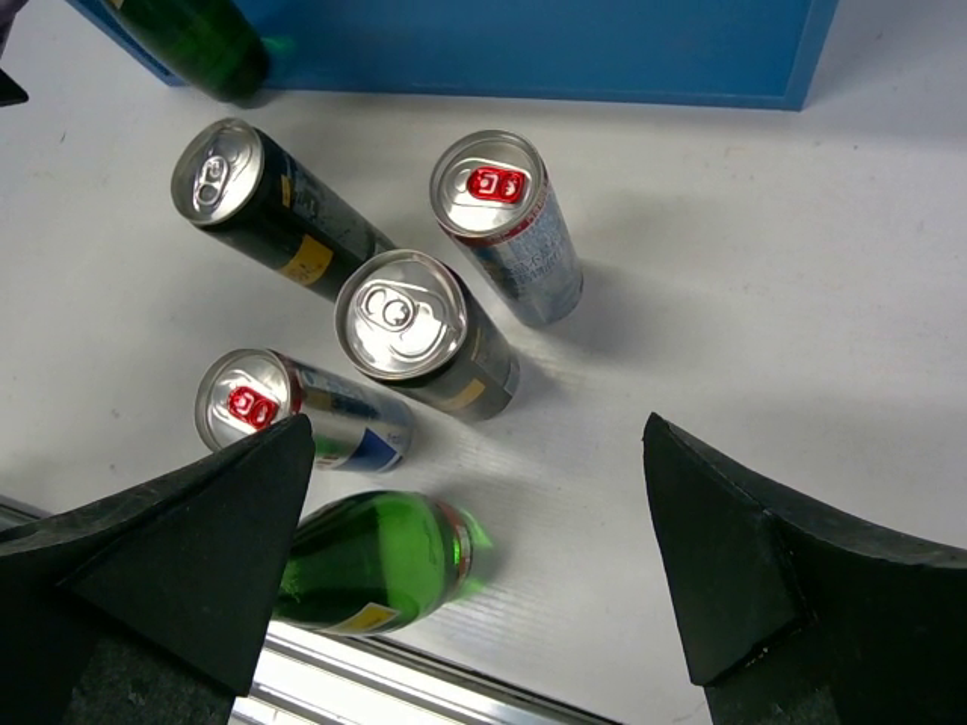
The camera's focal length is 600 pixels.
The slim can at (x=491, y=195) width (cm)? That'd be about 4.9cm.
Report the depth value at the slim can at (x=491, y=195). In cm, please. That's 25.1cm.
How far is it from the slim can at (x=491, y=195) over to the beverage at (x=239, y=188) (cm)? 12.0cm or so.
